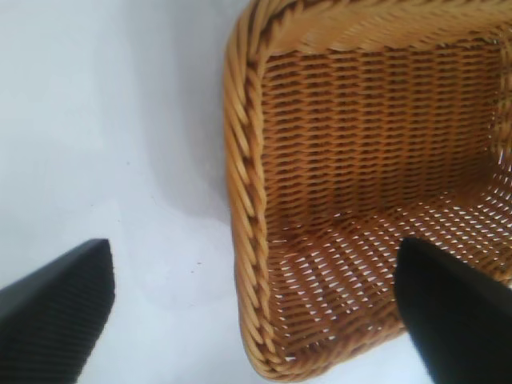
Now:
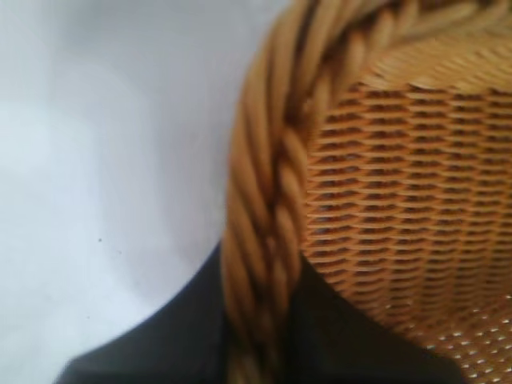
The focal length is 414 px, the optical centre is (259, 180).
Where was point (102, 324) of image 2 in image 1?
[118, 221]
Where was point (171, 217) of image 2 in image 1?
[168, 142]
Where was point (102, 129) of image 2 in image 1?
[122, 75]
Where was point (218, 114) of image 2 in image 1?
[201, 69]
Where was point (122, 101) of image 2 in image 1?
[136, 56]
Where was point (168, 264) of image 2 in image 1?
[165, 178]
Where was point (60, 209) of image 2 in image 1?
[92, 131]
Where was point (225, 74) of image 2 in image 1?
[205, 40]
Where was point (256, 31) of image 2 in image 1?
[226, 11]
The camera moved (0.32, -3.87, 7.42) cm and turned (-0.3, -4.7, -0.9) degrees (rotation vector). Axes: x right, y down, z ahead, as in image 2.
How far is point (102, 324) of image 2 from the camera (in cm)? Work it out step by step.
In image 1: (118, 221)
Lens distortion: small
Without the rotation = (118, 221) rotated by (0.3, 4.7, 0.9) degrees = (154, 216)
Disparity in y = 216 − 324 = -108 px
Pixels from centre = 216 − 180 = 36 px
Depth = (focal length × move down − pixels from centre × move ahead) ÷ disparity = (414 × (-3.87) − 36 × 7.42) ÷ (-108) = (-1602.18 − 267.12) ÷ (-108) = -1869.3 ÷ (-108) = 17.3 cm
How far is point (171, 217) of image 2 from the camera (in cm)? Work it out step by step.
In image 1: (168, 142)
Lens distortion: small
Without the rotation = (168, 142) rotated by (0.3, 4.7, 0.9) degrees = (204, 139)
Disparity in y = 139 − 217 = -78 px
Pixels from centre = 139 − 180 = -41 px
Depth = (focal length × move down − pixels from centre × move ahead) ÷ disparity = (414 × (-3.87) − (-41) × 7.42) ÷ (-78) = (-1602.18 − (-304.22)) ÷ (-78) = -1297.96 ÷ (-78) = 16.6 cm
